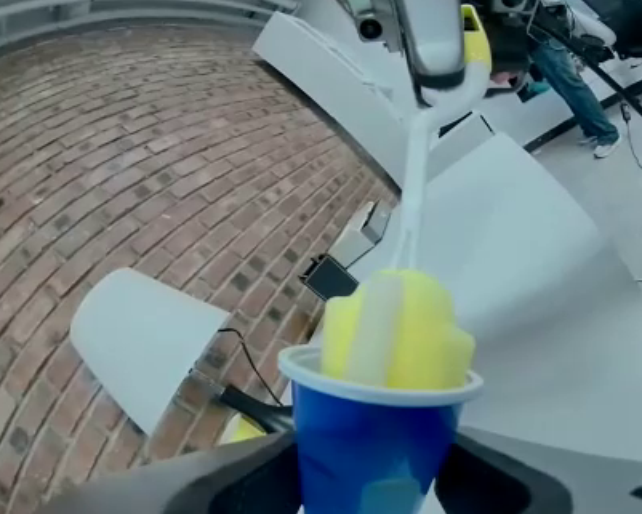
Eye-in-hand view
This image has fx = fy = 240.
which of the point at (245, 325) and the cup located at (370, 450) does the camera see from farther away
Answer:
point at (245, 325)
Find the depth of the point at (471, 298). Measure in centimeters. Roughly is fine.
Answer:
25
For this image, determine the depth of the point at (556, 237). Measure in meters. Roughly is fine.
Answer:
0.20
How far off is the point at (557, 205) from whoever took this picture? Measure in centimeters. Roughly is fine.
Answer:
23
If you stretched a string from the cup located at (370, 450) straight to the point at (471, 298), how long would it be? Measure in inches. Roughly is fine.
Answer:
10
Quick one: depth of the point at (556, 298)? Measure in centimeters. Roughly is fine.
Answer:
15
